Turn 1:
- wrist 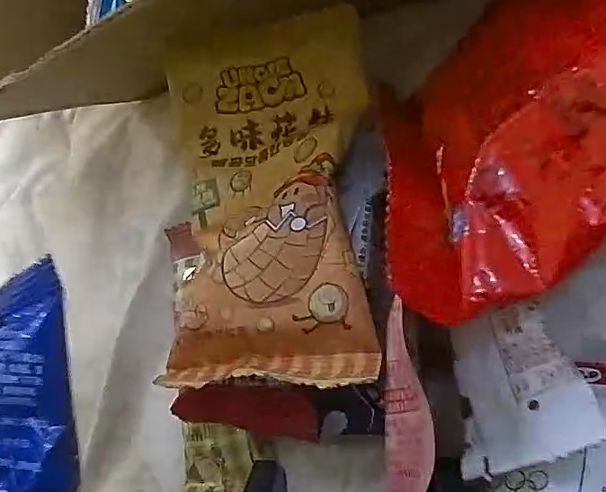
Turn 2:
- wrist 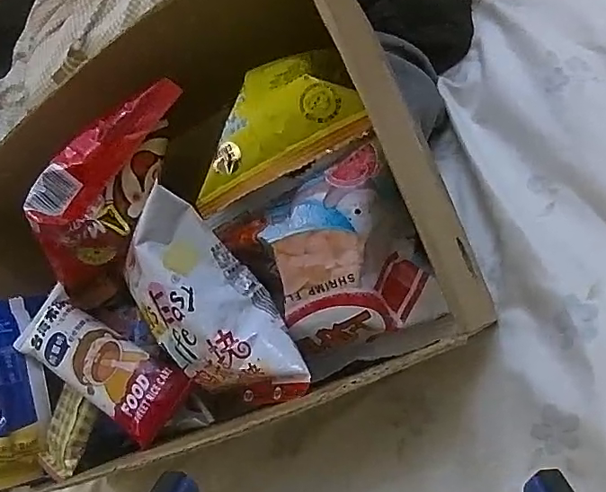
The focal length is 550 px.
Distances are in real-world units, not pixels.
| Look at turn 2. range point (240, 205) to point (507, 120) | 15.1 centimetres |
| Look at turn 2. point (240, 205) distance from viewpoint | 24.5 centimetres |
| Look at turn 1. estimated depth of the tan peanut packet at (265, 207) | 14.2 centimetres |
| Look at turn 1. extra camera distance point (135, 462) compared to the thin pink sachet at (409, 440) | 9.0 centimetres |
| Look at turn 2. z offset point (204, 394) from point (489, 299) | 5.3 centimetres |
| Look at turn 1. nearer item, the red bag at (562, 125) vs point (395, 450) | The red bag at (562, 125) |
